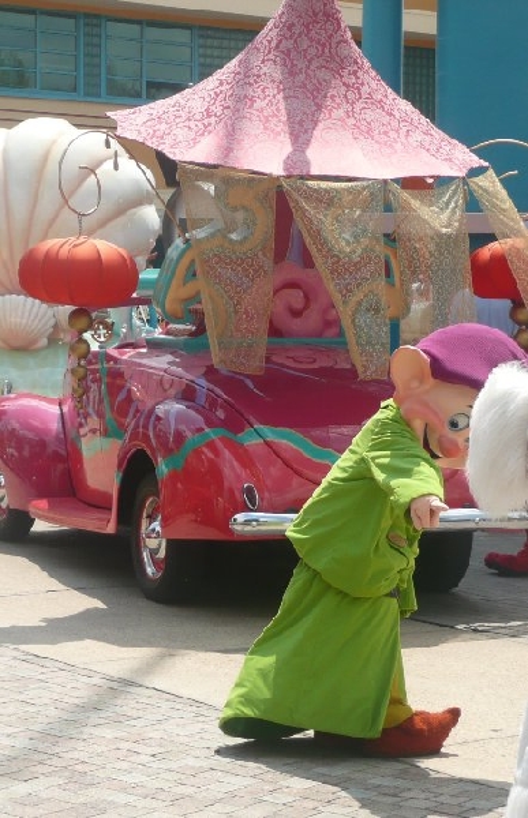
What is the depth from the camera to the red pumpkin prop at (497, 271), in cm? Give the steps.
Edges: (491, 241), (514, 302)
Physical size parallel to the image plane ≈ 35.2 cm
Size in pixels = √((514 - 491)² + (302 - 241)²) = 65 px
Focal length ≈ 2330 px
Depth = focal length · physical size / size in pixels = 2330 · 35.2 / 65 = 1261.8 cm
